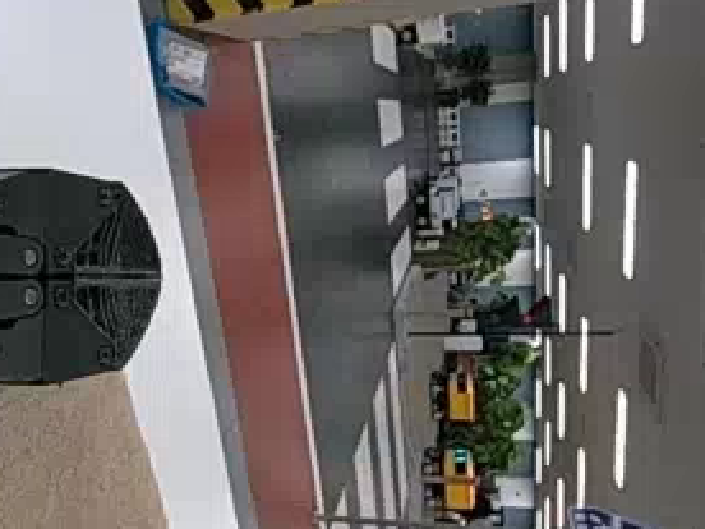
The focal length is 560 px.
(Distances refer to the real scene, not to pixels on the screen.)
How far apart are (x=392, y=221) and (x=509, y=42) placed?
7357 millimetres

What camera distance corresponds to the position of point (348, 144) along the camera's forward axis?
16.148 feet

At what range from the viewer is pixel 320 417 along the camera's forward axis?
385.6 cm

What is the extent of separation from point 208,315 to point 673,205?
416.8 cm

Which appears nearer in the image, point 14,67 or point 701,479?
point 14,67

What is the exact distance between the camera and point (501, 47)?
1226.1 cm

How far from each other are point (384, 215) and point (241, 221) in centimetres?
389.9

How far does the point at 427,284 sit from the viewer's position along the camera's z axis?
9.25 m

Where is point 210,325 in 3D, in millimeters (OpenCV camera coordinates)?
(-627, 271, 2435)

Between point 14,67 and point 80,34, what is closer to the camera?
point 14,67

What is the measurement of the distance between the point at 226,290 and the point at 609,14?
6.31 m

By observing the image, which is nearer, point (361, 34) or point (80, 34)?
point (80, 34)

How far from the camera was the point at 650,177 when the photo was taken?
5354mm

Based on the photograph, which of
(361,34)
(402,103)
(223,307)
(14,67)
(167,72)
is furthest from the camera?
(402,103)

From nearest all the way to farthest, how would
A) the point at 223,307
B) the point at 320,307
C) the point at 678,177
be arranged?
1. the point at 223,307
2. the point at 320,307
3. the point at 678,177

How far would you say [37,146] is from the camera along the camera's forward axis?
1.115ft

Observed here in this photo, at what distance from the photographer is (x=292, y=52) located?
11.604ft

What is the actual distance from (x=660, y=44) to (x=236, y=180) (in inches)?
167.00

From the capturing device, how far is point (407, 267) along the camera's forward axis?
26.110ft

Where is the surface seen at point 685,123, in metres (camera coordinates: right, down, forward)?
(2.633, -1.111, 4.396)

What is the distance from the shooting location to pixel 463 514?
26.164 ft

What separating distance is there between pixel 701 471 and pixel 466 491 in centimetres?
377.7

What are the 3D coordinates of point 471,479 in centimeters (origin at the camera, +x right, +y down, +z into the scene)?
(160.7, 290.9, 743.7)
